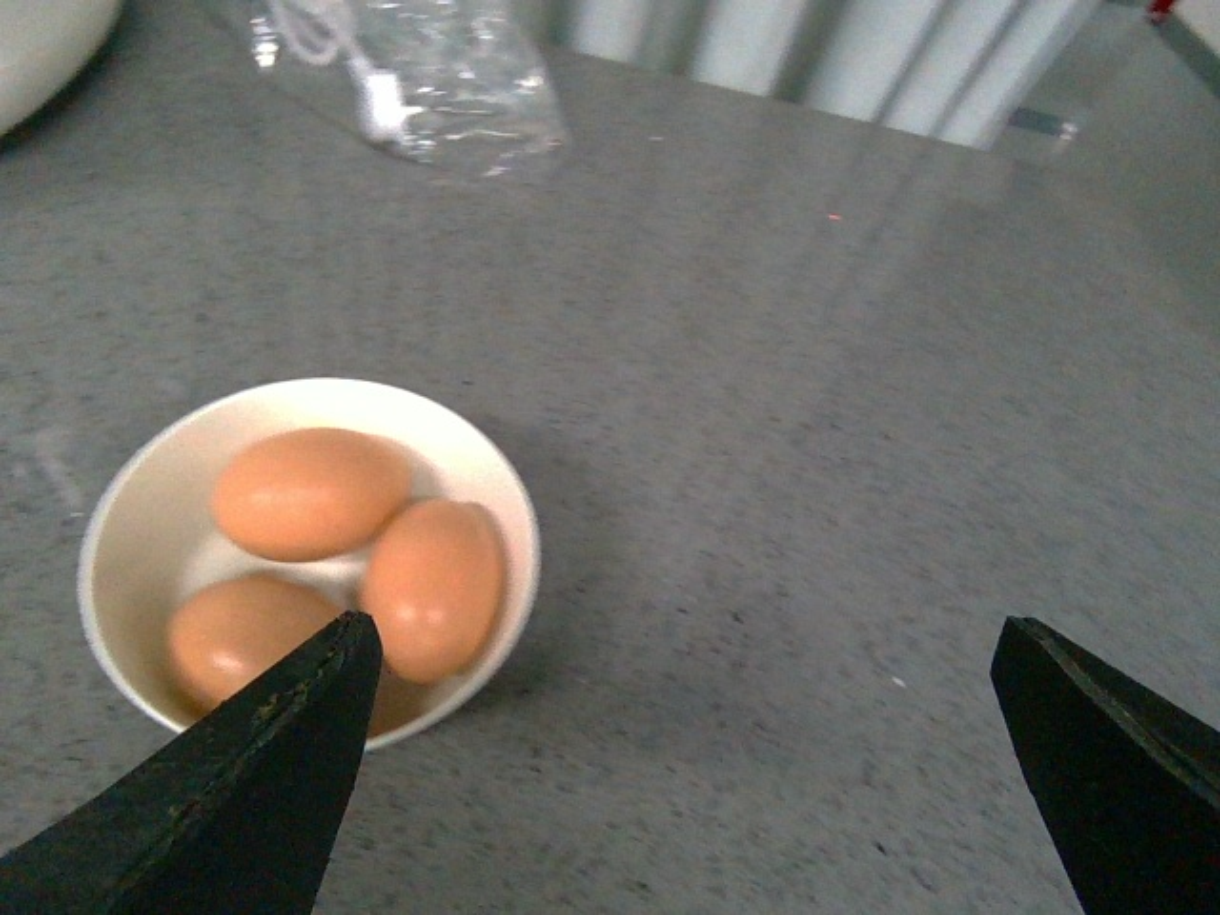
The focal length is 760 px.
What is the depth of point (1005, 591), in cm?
31.5
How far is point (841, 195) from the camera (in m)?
0.48
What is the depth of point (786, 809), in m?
0.24
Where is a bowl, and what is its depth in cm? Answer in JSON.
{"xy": [155, 548], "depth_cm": 21.5}
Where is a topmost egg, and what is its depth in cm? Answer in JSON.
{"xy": [307, 494], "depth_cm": 22.4}
